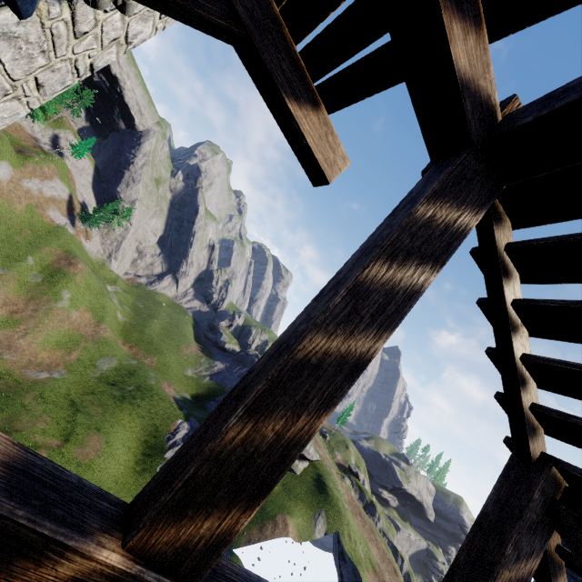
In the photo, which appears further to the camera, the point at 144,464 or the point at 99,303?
the point at 99,303

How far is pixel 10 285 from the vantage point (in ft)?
128

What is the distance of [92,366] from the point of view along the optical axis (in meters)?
42.7

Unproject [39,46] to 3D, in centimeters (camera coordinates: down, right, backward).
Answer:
(-266, -274, -317)

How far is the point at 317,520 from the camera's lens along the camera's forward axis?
3872 cm

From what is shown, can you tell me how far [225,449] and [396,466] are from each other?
9448 centimetres

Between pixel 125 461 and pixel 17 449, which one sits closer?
pixel 17 449

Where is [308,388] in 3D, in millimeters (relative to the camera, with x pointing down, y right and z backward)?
(435, 79, -1294)

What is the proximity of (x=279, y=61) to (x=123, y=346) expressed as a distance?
59480 mm

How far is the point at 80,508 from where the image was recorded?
40.7 inches

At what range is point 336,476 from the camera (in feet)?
173

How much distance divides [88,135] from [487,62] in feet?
334

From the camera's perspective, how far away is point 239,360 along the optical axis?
70312 mm

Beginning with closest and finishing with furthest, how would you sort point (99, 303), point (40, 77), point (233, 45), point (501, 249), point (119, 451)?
point (501, 249), point (233, 45), point (40, 77), point (119, 451), point (99, 303)

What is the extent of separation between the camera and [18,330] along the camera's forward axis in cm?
3688

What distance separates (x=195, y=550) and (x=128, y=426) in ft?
152

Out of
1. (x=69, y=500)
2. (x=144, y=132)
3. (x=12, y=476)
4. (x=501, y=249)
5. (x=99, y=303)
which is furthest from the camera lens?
(x=144, y=132)

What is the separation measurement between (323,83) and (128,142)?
90.6 meters

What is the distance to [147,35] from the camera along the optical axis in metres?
4.66

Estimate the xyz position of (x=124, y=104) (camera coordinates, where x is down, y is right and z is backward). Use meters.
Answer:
(-45.39, -40.53, -70.69)

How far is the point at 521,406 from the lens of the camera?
2.02 m

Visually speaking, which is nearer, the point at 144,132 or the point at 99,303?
the point at 99,303

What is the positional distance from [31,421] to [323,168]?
40208 millimetres
